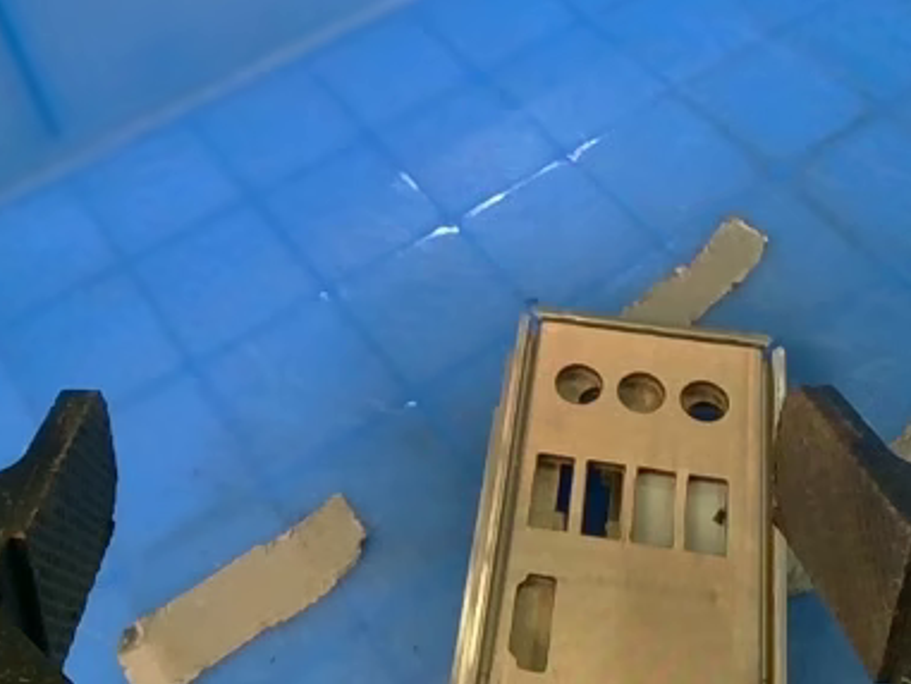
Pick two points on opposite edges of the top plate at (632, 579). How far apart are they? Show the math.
Physical size ≈ 5.0 cm
Edge pixels: (469, 576), (782, 588)
Size in the image = √((782 − 469)² + (588 − 576)²) = 313 px
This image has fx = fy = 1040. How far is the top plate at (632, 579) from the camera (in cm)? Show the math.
Distance from the camera = focal length × physical size / size in the image = 1040 × 5.0 / 313 = 16.6 cm
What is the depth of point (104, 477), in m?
0.151
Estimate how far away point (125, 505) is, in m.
0.203
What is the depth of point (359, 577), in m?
0.190
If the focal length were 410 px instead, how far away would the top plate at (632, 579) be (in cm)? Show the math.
Distance from the camera = focal length × physical size / size in the image = 410 × 5.0 / 313 = 6.5 cm
